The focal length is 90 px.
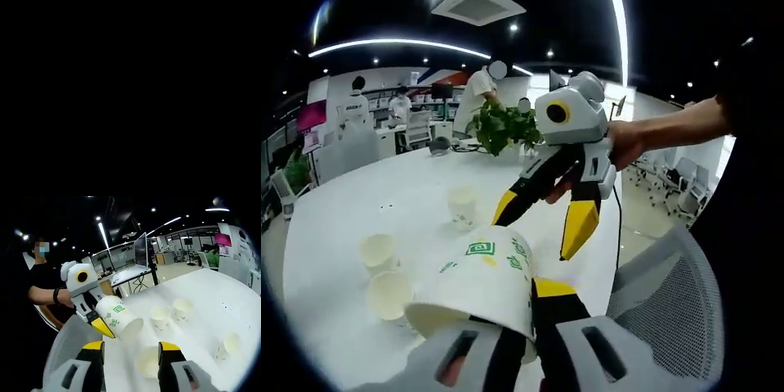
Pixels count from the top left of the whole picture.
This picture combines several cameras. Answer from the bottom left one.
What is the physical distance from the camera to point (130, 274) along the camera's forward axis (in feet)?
1.85

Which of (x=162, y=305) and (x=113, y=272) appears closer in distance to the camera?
(x=162, y=305)

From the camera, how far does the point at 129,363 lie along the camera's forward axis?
8.67 inches

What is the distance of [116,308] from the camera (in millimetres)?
149

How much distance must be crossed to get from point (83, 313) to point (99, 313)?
0.04 metres

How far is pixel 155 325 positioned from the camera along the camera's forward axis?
0.28 m

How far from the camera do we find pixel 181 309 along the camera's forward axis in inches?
9.72

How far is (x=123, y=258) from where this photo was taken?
5.10 metres

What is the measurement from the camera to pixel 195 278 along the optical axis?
21.74 inches

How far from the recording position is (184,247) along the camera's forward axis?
3633 millimetres

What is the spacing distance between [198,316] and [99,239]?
5.12 meters

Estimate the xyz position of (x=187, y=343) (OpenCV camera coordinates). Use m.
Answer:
(0.187, 0.140, 0.210)

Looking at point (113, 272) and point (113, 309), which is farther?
point (113, 272)

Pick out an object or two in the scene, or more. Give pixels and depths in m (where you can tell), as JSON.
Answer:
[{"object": "upright white cup", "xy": [147, 361], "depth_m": 0.210}, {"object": "white table", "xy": [212, 290]}]

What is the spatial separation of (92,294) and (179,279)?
26.44 inches

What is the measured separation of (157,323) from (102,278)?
1.89 metres

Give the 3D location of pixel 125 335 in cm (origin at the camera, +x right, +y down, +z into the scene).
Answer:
(-0.8, 5.7, 13.2)

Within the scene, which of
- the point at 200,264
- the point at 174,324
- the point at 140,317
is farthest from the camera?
the point at 200,264
